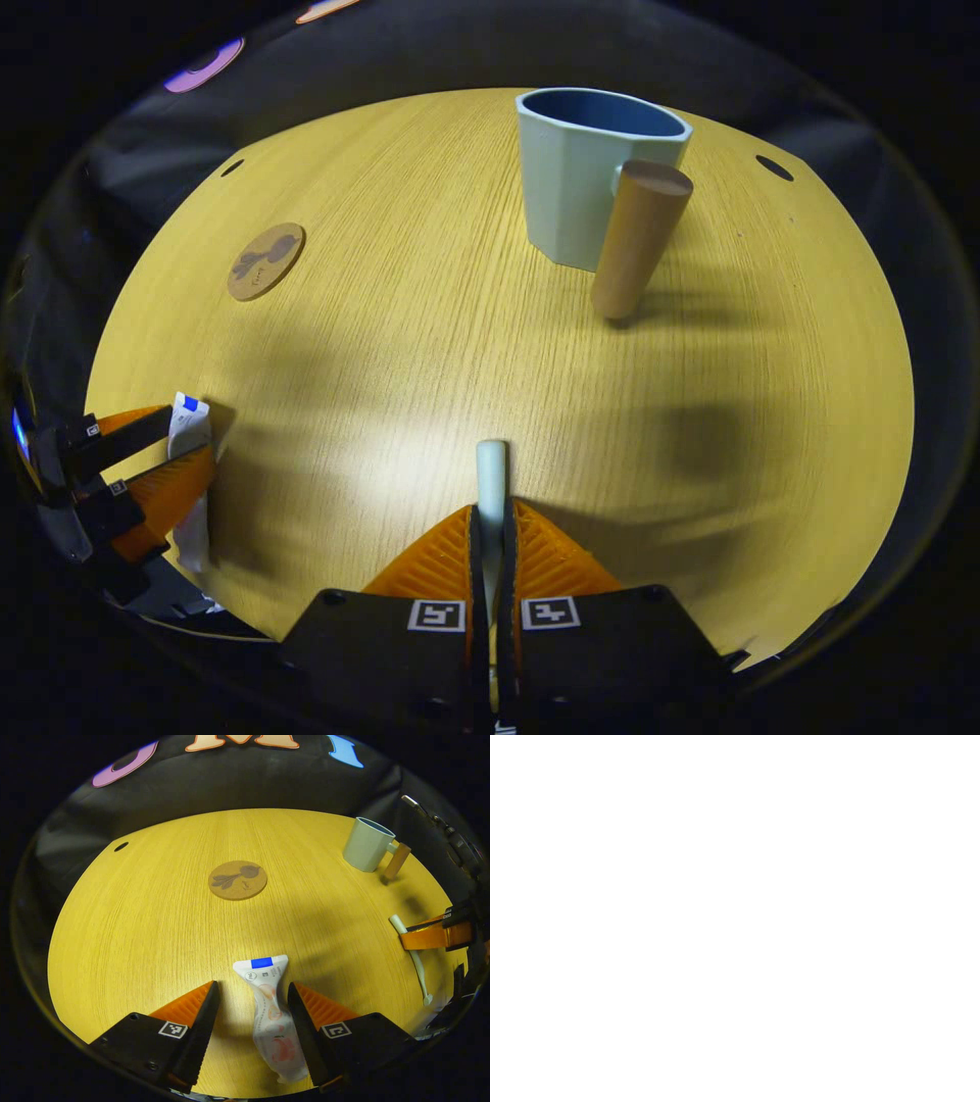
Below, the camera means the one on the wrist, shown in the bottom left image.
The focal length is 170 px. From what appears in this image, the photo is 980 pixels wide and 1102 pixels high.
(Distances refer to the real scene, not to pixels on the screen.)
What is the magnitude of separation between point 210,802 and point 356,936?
1.837 feet

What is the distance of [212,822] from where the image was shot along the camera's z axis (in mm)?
361

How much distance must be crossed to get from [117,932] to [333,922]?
0.955 ft

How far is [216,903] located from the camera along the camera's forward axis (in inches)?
7.90

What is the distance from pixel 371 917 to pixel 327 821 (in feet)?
1.352

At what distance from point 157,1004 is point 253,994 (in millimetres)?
101

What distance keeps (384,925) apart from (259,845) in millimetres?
261

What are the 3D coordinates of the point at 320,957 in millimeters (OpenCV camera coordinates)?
(79, 46, 153)

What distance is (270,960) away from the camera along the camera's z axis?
0.465 ft

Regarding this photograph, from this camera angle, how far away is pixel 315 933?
170 millimetres

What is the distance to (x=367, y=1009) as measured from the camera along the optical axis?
4.36 inches

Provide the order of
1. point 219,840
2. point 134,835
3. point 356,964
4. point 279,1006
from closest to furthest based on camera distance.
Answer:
1. point 279,1006
2. point 356,964
3. point 219,840
4. point 134,835

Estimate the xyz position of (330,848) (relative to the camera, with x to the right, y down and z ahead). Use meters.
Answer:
(0.171, -0.164, 0.274)

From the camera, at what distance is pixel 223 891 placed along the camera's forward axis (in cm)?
20.7

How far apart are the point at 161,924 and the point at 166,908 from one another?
0.027m

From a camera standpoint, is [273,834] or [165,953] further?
[273,834]

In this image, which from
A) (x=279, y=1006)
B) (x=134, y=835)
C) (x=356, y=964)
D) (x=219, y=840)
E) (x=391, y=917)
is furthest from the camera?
(x=134, y=835)

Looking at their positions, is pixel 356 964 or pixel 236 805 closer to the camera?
pixel 356 964

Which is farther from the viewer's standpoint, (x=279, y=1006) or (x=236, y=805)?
(x=236, y=805)

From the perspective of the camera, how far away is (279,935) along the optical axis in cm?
17.1

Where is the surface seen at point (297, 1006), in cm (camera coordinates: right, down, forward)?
(4.0, 7.9, 10.7)

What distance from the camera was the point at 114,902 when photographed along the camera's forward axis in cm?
21.3

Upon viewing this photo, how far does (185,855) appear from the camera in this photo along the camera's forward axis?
0.271 meters
